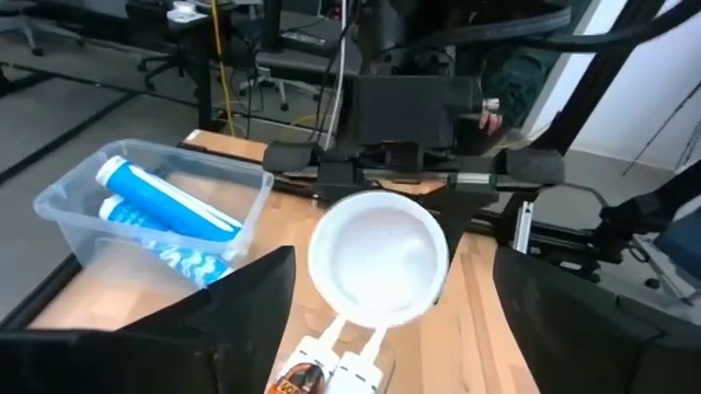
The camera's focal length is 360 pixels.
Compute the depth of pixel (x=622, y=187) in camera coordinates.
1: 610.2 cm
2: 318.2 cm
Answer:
2: 318.2 cm
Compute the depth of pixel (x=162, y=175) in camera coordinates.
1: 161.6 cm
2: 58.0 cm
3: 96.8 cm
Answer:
2: 58.0 cm
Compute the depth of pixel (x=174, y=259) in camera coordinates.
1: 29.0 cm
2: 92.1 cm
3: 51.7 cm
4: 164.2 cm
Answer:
3: 51.7 cm
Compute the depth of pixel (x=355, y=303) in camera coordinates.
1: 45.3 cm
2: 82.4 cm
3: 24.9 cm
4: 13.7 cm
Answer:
4: 13.7 cm
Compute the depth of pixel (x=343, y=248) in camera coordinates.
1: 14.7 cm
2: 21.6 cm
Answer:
1: 14.7 cm
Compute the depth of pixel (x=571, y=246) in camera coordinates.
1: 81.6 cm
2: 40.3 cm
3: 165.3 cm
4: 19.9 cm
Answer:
1: 81.6 cm
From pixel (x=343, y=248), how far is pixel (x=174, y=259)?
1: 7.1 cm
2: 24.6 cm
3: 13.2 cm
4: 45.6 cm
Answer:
4: 45.6 cm
